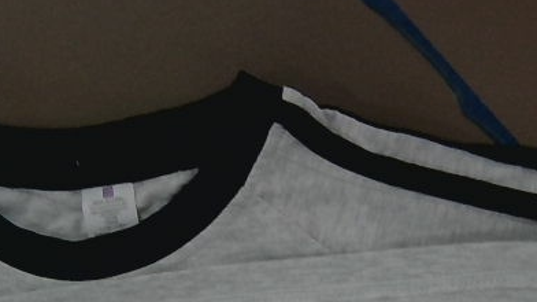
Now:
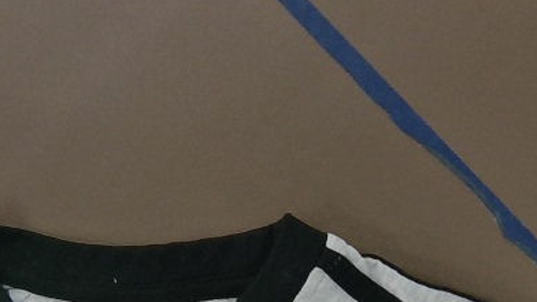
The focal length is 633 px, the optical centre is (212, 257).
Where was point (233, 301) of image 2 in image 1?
[196, 171]
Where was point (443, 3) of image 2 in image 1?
out of view
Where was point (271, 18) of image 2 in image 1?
out of view
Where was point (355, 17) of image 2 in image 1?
out of view
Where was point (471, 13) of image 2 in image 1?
out of view
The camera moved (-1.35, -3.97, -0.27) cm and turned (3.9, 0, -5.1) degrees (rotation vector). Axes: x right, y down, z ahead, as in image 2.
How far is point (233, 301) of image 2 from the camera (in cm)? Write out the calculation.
Match in image 1: (196, 171)
Lens distortion: small
Without the rotation = (196, 171) rotated by (-3.9, 0, 5.1) degrees = (202, 213)
Shift in y = 213 - 301 = -88 px
Pixels from centre = 213 - 257 = -44 px
Depth = (focal length * move down - pixels from centre * move ahead) / shift = (633 * (-3.97) - (-44) * (-0.27)) / (-88) = (-2513.01 - 11.88) / (-88) = -2524.89 / (-88) = 28.7 cm
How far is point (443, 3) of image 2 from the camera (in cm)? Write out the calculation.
Match in image 1: out of view, so can't triangulate
Estimated depth ~ 27.8 cm
